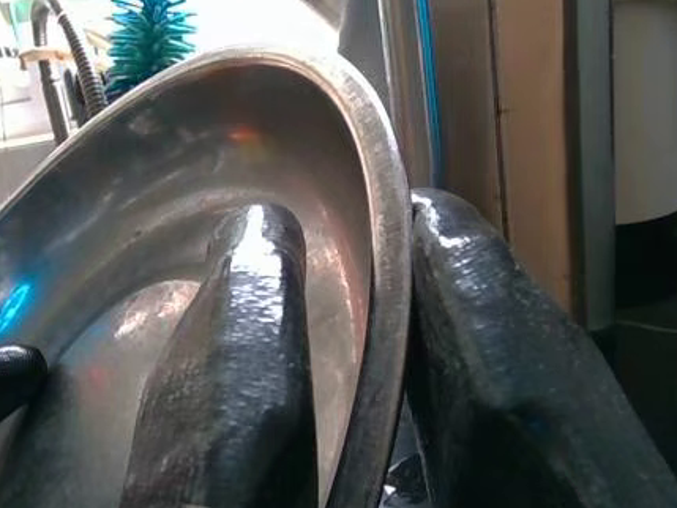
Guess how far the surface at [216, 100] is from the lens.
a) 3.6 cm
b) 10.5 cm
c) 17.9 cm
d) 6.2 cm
c)

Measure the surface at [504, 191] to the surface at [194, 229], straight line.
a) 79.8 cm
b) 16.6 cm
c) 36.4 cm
b)

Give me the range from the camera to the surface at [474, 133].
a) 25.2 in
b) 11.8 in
b)

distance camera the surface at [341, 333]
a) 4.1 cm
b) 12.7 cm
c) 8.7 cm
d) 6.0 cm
b)

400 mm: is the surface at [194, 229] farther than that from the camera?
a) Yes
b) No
b)

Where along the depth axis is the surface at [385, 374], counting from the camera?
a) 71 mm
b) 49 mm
a)

